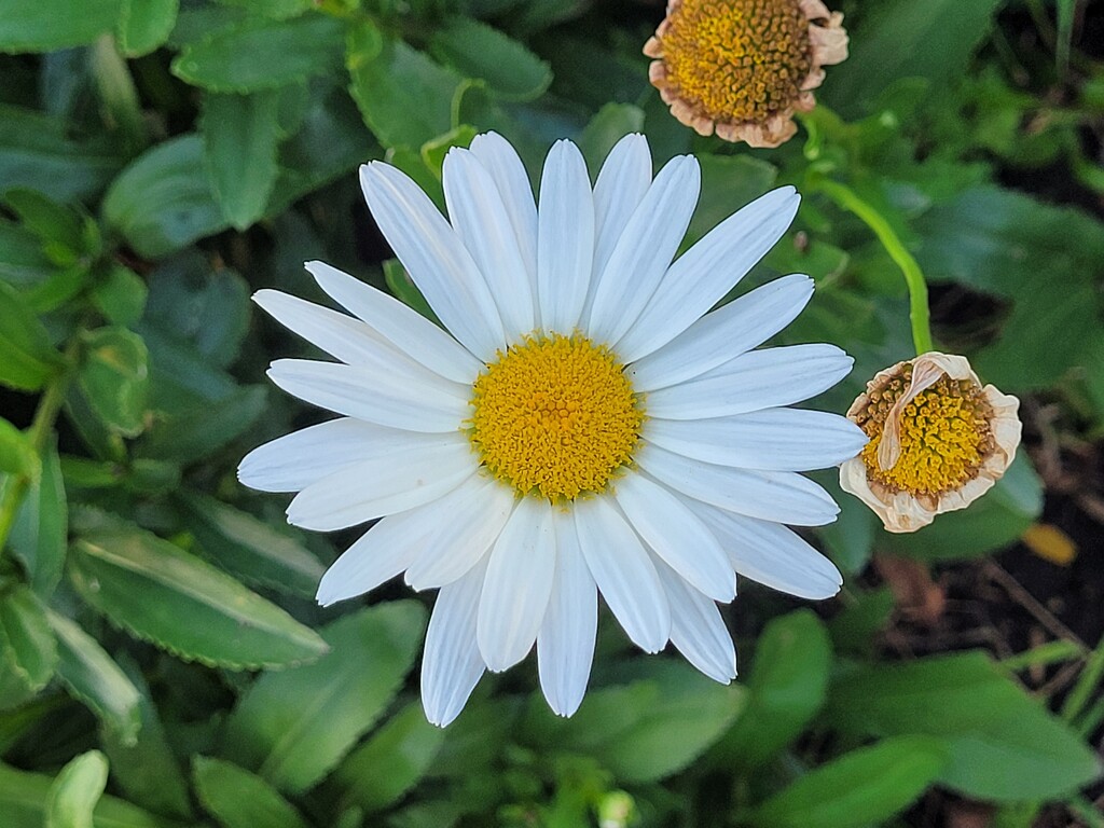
Question: How wide does the hand have to open to take the yellow disc floret at (554,417)? I need it in cm. Return JSON.
Answer: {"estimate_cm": 2.2}

Question: How wide is the faded flower head at (929,440), so I know how far to open the claw? I need it in cm. Return JSON.
Answer: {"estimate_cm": 2.1}

Question: How far from the camera would you say the green leaf at (184,603) is? I need it in cm. Return JSON.
Answer: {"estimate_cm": 27.1}

Question: How wide is the green leaf at (184,603), so I know how far to open the claw? I need it in cm. Return JSON.
Answer: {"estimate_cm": 1.5}

Question: the white petal at (763,439), width
I need it in cm. Return JSON.
Answer: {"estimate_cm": 0.8}

